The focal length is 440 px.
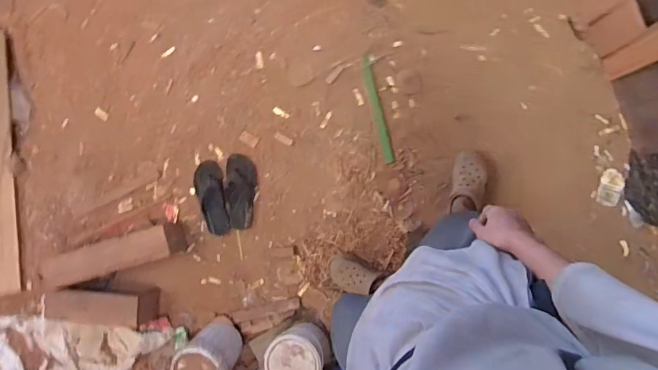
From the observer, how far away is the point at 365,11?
156.4 cm

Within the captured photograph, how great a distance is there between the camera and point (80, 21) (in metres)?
1.740

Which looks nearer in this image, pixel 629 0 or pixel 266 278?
pixel 629 0

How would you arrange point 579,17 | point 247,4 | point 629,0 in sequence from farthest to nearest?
point 247,4, point 579,17, point 629,0

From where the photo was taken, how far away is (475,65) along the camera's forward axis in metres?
1.580

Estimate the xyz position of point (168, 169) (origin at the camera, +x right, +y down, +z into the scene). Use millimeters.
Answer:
(-619, -59, 1680)

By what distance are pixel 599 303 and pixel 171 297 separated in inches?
62.72

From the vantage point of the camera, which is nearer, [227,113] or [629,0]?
[629,0]

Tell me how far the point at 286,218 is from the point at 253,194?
0.152 metres

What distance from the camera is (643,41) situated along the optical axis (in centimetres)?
130.8

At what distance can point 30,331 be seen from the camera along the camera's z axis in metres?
1.694

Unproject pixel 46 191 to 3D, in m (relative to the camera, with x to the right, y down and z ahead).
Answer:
(-1.126, 0.027, 1.729)

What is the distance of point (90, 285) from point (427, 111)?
1.410 m

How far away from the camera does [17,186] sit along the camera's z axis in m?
1.731

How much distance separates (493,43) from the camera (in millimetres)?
1545

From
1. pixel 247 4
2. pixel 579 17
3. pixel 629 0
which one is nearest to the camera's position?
pixel 629 0

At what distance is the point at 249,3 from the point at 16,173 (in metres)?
1.145

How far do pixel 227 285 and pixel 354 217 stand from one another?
54.8 cm

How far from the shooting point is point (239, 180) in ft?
5.320

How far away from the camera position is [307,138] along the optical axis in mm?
1602

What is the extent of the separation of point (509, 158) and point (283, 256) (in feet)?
2.933

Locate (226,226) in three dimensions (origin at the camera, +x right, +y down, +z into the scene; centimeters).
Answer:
(-38.6, 15.4, 164.0)
